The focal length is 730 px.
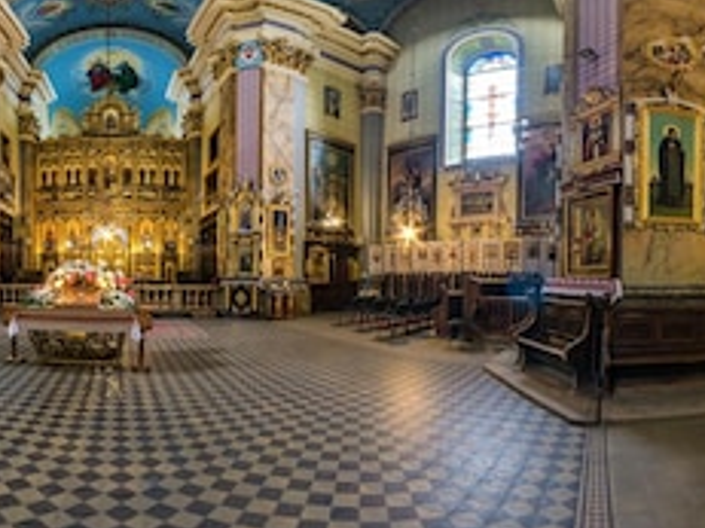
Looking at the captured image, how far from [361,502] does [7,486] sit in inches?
55.8

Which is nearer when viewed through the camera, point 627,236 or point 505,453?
point 505,453

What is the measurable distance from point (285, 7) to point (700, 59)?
4616mm

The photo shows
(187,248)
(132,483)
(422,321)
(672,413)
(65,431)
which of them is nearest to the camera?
(132,483)

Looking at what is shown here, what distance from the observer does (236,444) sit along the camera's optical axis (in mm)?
3625

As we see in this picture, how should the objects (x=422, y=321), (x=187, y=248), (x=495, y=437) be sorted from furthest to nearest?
(x=187, y=248) → (x=422, y=321) → (x=495, y=437)

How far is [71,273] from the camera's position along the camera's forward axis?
6.59m

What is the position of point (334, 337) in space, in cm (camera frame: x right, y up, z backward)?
(-30, -85, -884)

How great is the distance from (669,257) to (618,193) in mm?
801

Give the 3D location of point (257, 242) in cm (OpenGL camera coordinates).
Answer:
(-126, 27, -949)

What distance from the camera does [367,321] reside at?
1112cm

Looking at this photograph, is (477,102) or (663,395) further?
(477,102)

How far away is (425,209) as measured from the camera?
1612 cm

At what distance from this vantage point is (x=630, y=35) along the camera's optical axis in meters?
8.87

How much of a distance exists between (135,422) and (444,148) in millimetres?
12654

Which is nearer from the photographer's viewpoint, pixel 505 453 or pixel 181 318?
pixel 505 453

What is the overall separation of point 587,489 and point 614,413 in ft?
6.02

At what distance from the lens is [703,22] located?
8.88 meters

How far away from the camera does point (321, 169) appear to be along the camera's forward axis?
11091 millimetres

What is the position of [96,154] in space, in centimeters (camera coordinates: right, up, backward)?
(-584, 255, -1600)

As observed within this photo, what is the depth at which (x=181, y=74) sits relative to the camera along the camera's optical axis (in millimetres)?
7729

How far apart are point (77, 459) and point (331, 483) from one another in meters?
1.12

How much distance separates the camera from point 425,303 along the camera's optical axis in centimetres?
1254
